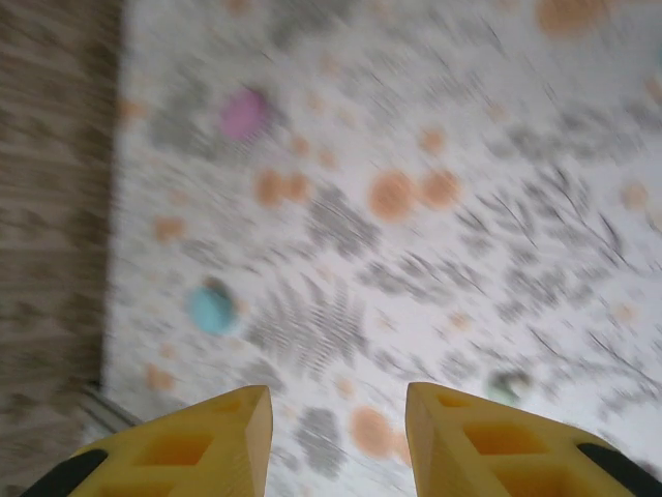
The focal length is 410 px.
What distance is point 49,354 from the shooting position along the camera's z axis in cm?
64.6

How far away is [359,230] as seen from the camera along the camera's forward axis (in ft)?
1.14

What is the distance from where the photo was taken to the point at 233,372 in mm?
443

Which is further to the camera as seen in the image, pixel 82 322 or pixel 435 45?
pixel 82 322

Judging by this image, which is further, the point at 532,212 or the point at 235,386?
the point at 235,386

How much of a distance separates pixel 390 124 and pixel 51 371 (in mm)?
670

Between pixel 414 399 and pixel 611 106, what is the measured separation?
241 millimetres

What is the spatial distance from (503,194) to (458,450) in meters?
0.24

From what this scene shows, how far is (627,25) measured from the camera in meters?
0.23

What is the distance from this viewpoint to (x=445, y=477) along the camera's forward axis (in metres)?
0.07

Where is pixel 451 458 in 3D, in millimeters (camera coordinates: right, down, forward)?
(18, 32, 61)

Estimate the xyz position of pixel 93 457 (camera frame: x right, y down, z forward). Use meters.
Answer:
(-0.037, 0.032, 0.062)

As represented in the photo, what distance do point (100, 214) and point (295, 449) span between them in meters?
0.54

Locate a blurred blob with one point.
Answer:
(212,308)

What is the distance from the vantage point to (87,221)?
678 mm

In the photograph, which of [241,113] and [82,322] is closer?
[241,113]

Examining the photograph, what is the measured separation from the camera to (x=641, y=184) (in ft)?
0.74

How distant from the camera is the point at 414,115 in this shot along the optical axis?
318 millimetres
